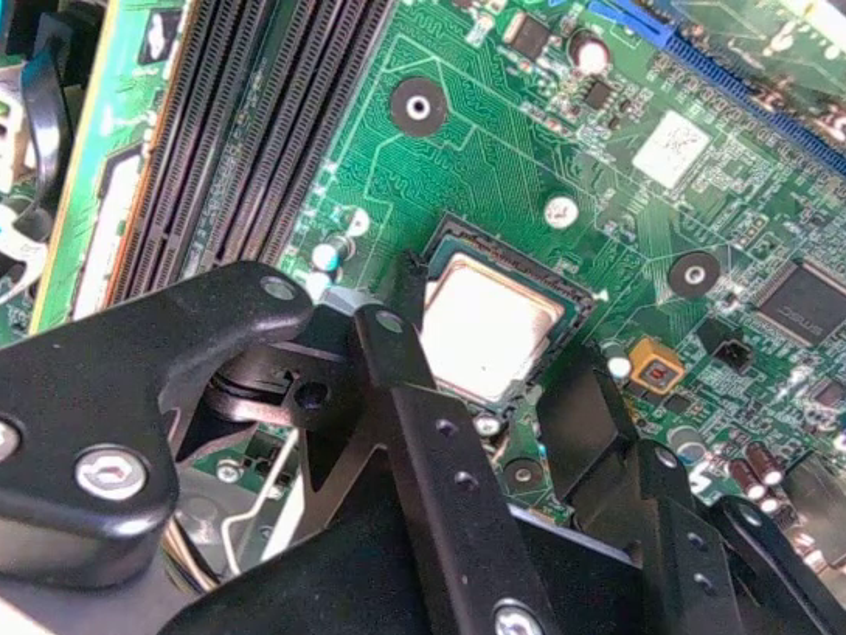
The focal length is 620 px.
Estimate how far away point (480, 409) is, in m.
0.167
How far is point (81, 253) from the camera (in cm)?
11.7
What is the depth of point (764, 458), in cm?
16.8
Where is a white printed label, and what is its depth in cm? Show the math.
Position in the image: (677, 140)
Endpoints: (651, 136), (691, 165)
Size in the image = √((691 − 651)² + (165 − 136)²) = 49 px
Actual size ≈ 1.1 cm
Distance = focal length × actual size / size in the image = 620 × 1.1 / 49 = 13.9 cm
